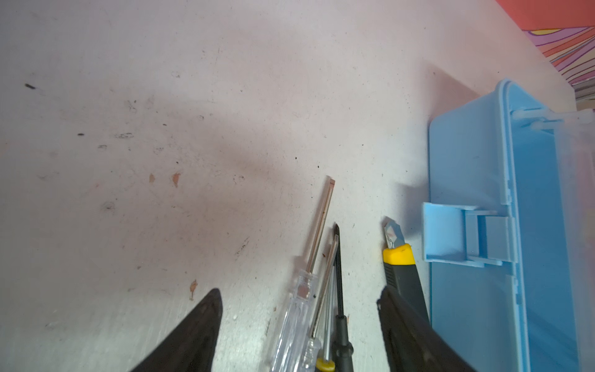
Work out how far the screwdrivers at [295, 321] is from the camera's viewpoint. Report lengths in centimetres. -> roughly 14.5 centimetres
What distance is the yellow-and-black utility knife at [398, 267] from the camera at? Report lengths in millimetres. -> roughly 185 millimetres
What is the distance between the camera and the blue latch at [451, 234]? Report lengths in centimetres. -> roughly 18.5 centimetres
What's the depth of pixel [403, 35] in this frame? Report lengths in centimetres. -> roughly 24.4 centimetres
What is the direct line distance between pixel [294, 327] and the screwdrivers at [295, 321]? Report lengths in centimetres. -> roughly 0.4 centimetres
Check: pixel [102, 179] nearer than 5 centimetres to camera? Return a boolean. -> false
